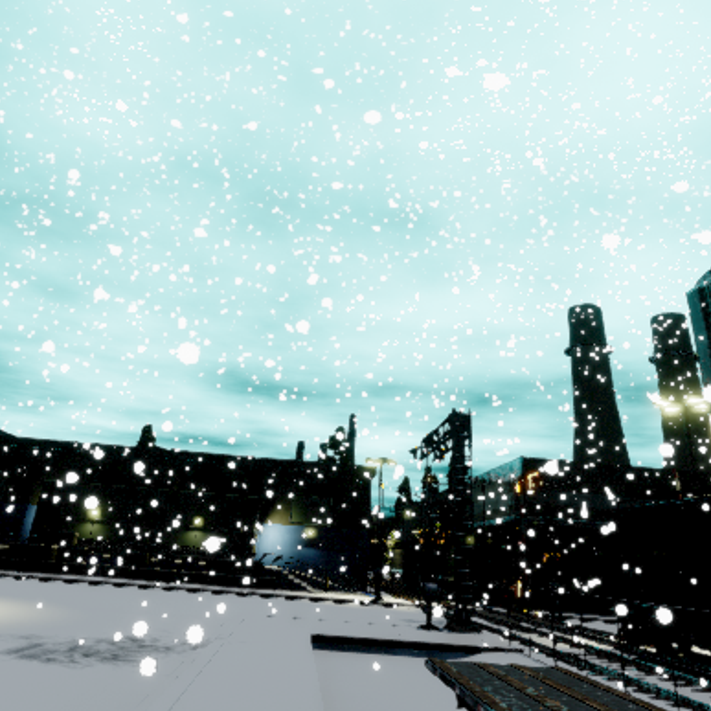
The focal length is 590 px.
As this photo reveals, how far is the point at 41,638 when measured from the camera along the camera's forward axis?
1758cm

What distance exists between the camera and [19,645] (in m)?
16.2

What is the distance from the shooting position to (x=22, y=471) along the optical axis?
5545 centimetres

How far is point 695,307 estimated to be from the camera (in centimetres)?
2741

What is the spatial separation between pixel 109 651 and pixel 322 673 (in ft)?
18.8

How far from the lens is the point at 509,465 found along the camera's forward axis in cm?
5146

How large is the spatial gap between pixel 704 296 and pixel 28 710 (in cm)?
2846

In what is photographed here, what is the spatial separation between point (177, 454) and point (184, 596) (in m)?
21.2

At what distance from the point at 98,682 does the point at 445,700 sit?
25.7 feet

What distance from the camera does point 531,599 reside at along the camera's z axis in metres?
45.9

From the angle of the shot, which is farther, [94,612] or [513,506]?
[513,506]

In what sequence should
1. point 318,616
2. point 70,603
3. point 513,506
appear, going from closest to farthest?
point 70,603, point 318,616, point 513,506

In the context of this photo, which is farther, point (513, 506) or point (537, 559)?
point (513, 506)

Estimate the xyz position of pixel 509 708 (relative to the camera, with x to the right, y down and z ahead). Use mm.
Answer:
(1523, 3459, 6329)

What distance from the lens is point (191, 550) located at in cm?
4718

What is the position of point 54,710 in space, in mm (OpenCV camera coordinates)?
(-5088, 5888, 10514)

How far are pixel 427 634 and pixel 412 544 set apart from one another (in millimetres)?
43660

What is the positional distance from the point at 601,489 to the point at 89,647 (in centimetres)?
4212

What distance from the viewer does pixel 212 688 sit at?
1183 cm

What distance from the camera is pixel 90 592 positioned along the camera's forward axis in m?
34.1

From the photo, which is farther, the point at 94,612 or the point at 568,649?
the point at 94,612

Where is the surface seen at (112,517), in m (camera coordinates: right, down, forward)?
(-19.06, 12.39, 47.31)

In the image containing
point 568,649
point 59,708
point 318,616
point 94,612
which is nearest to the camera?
point 59,708
